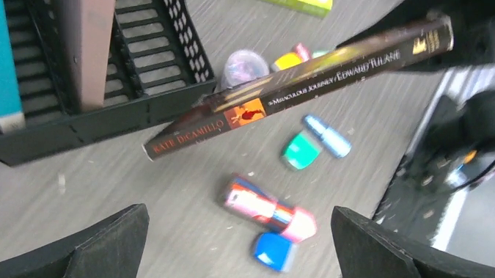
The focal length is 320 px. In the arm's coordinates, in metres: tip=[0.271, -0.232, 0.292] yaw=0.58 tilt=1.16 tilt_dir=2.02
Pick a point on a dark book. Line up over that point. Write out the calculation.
Dark book: pixel (229, 109)
Where the gripper would land: (176, 241)
Gap right in the picture: about 0.004 m
Gap up in the picture: about 0.069 m
Picture right, in the arm's axes = (cos(yaw), sin(yaw)) = (cos(0.58), sin(0.58)) = (0.836, 0.548)
Picture up, in the arm's axes = (-sin(yaw), cos(yaw)) = (-0.548, 0.836)
Move = gap right * picture right + gap up * picture up = 0.004 * (0.836, 0.548) + 0.069 * (-0.548, 0.836) = (-0.034, 0.060) m
Target = tip + move = (0.271, -0.232) + (-0.034, 0.060) = (0.237, -0.172) m
Length of the move = sqrt((-0.034)^2 + 0.060^2) = 0.069 m
Already lined up (within 0.02 m)? 0.069 >= 0.02, so no
